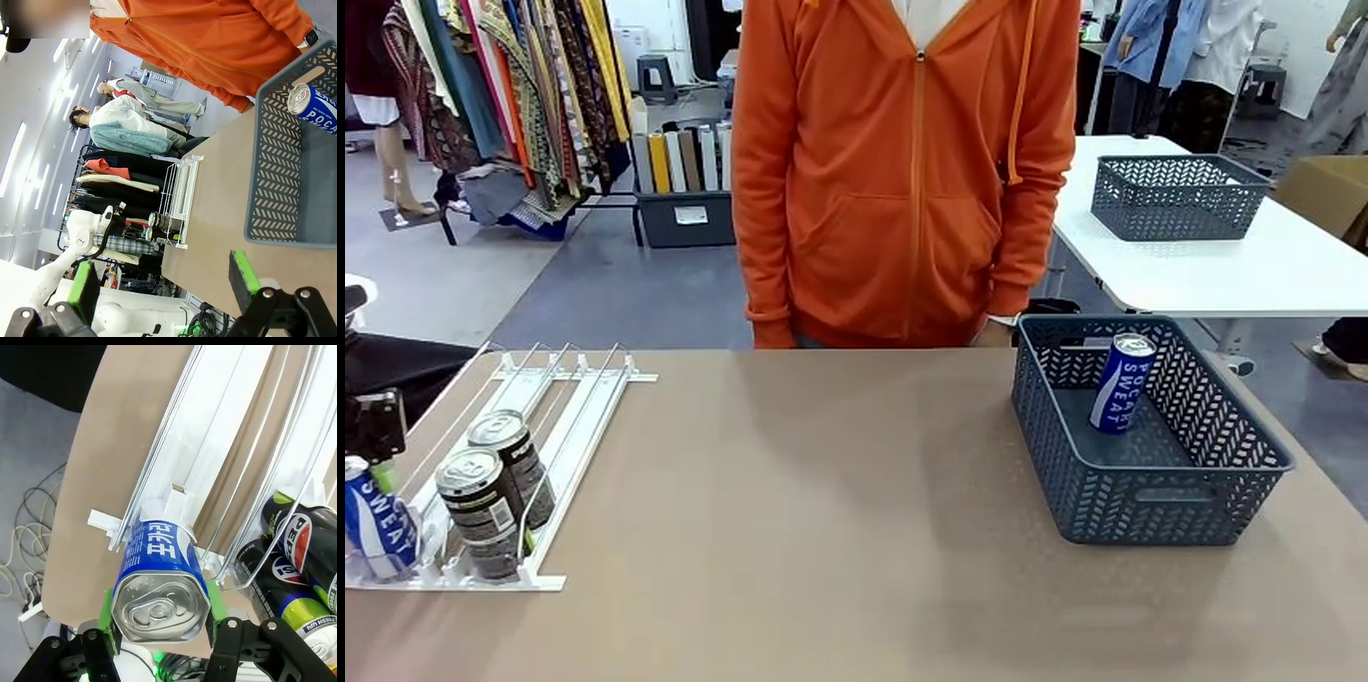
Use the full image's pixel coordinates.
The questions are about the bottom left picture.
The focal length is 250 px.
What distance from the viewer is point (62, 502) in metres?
0.246

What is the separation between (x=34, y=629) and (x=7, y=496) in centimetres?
90.0

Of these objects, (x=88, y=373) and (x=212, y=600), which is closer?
(x=212, y=600)

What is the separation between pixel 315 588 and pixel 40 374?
82.2 cm

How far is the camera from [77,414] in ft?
3.445

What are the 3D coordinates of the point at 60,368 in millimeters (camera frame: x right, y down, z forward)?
(-311, -434, 621)

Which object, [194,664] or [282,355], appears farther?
[194,664]

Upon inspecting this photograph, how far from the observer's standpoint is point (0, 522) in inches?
45.72

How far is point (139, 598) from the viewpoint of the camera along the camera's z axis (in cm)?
11.7

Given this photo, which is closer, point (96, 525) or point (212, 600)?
point (212, 600)

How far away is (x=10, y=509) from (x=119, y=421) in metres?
1.206

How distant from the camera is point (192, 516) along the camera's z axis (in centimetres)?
25.3

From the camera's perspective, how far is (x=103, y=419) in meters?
0.222

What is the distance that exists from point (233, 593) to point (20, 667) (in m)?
2.084

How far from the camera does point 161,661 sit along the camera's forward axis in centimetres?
48.6

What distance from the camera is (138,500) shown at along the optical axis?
9.53 inches

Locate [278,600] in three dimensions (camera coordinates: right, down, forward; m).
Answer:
(0.085, 0.065, 0.174)
